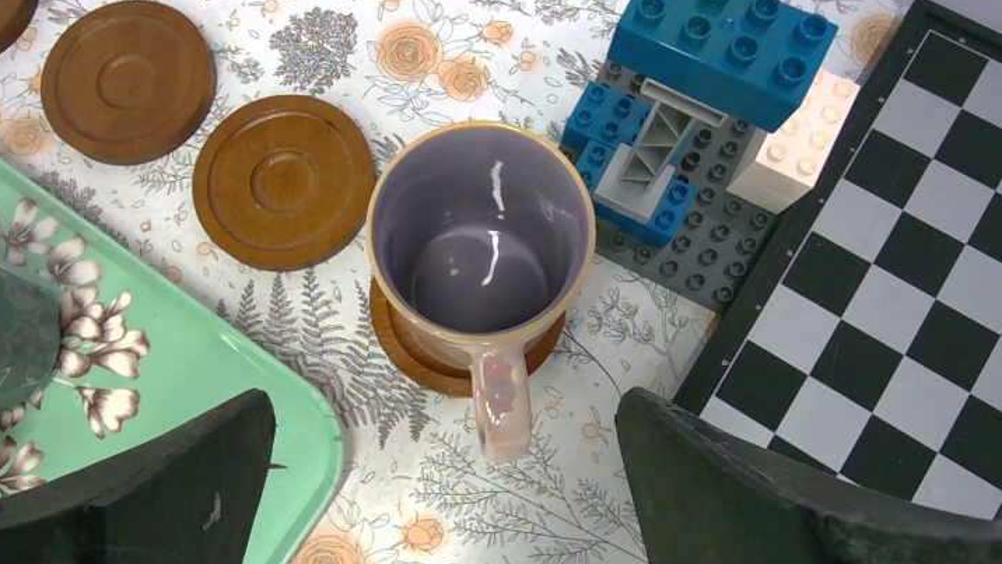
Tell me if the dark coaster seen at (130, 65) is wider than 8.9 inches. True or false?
false
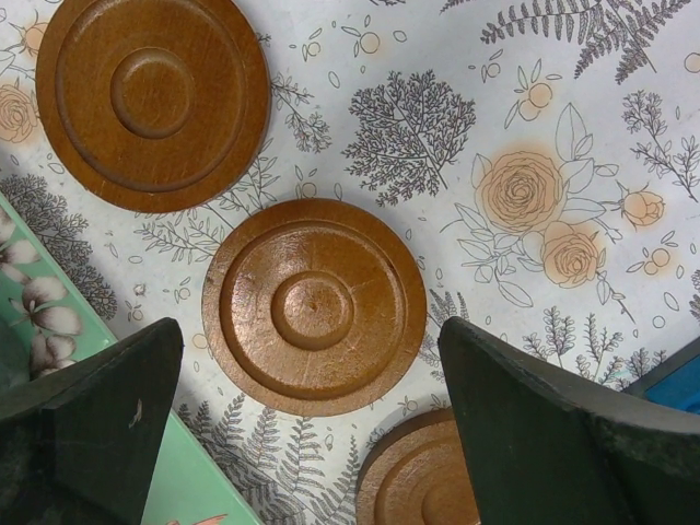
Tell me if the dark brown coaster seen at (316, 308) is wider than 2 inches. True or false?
true
